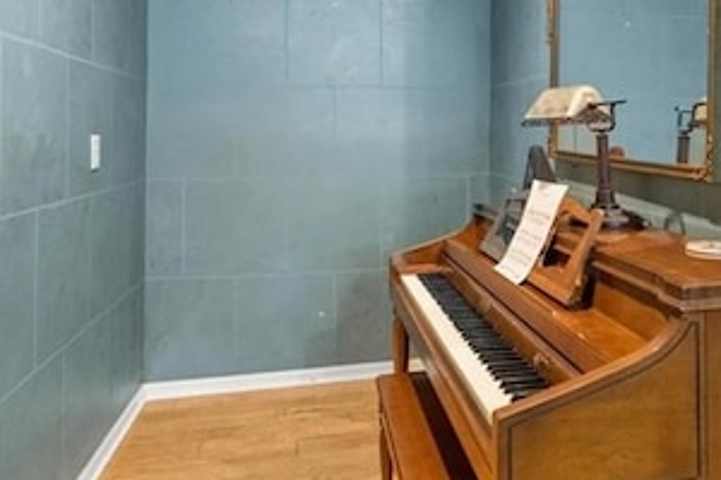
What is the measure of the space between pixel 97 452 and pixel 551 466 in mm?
2173

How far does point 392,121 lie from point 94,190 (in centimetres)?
137

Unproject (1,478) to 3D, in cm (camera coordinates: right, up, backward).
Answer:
(-86, -57, -200)

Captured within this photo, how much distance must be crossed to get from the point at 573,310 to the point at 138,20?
248 centimetres

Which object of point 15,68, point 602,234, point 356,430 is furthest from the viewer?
point 356,430

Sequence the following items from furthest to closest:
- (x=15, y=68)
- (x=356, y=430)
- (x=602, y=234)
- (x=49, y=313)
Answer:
(x=356, y=430)
(x=49, y=313)
(x=15, y=68)
(x=602, y=234)

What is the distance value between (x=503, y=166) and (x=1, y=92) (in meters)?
2.06

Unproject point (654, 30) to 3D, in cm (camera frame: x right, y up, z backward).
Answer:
(79, 56, -162)

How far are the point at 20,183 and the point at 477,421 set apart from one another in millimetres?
1432

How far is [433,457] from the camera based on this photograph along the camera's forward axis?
1.60 metres

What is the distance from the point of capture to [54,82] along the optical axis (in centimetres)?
220

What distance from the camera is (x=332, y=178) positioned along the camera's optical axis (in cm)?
338

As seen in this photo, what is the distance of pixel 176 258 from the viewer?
3394 millimetres

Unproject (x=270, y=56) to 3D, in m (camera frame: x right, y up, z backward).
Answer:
(-0.42, 0.90, -3.27)

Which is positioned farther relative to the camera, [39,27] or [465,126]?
[465,126]

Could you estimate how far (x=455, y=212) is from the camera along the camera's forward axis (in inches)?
135

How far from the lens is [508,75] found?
3.03 meters

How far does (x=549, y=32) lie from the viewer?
237cm

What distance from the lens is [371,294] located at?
3.47m

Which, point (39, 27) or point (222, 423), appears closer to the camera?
point (39, 27)

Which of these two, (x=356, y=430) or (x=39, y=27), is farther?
(x=356, y=430)

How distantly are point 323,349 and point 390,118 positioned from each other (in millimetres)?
1184

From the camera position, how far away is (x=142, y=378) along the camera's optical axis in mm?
3458
